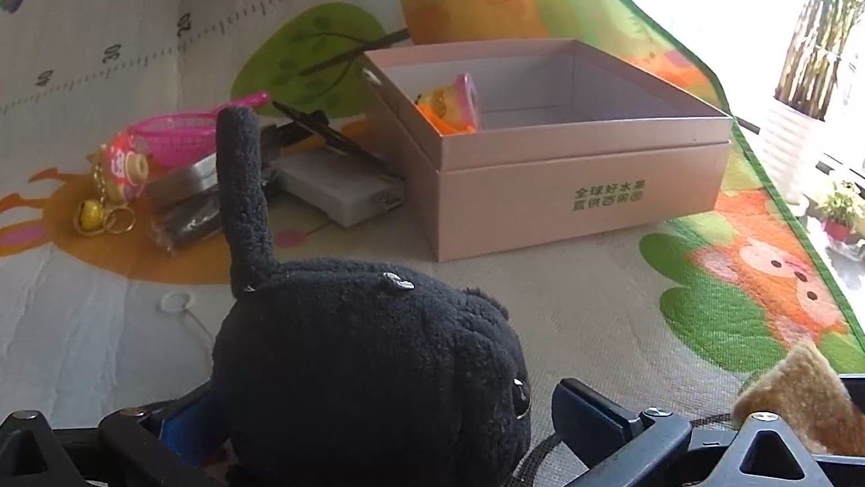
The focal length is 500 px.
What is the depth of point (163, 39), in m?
0.493
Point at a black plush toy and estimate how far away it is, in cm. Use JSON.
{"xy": [371, 388], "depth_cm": 9.9}
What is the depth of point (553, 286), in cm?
23.6
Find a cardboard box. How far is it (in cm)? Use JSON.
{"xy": [584, 143], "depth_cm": 22.9}
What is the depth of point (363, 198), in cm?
27.0
